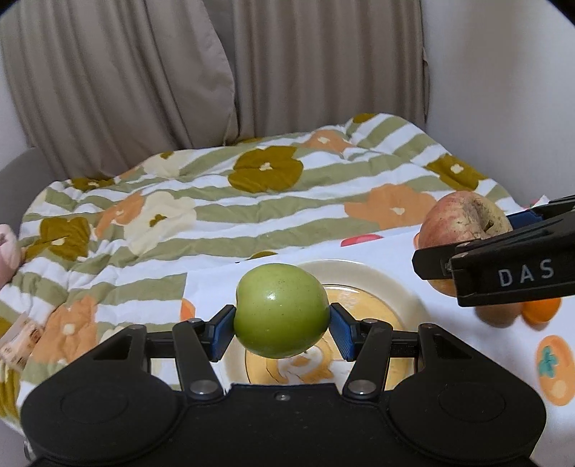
**Question:** Does the surface at (179, 267) fall at a range of less than 200 centimeters from the camera?
1: Yes 2: No
**Answer:** 1

**Question:** Does the cream plate at (359, 271) fall at a range of less than 18 centimeters from the camera?
1: No 2: Yes
**Answer:** 1

**Question:** Does the quilt at (215, 200) fall at a range of less than 48 centimeters from the camera?
1: Yes 2: No
**Answer:** 2

**Question:** Does the surface at (442, 172) fall at a range of less than 48 centimeters from the camera?
1: No 2: Yes
**Answer:** 1

**Question:** Does the surface at (231, 221) fall at a range of less than 100 centimeters from the camera?
1: Yes 2: No
**Answer:** 1

**Question:** Does the surface at (160, 249) fall at a range of less than 48 centimeters from the camera?
1: No 2: Yes
**Answer:** 1

**Question:** does the surface at (471, 234) sit further than 5 centimeters away from the lens
1: Yes 2: No
**Answer:** 1

**Question:** Give me the depth of the surface at (154, 177).
1: 449 centimeters 2: 217 centimeters 3: 105 centimeters
**Answer:** 3

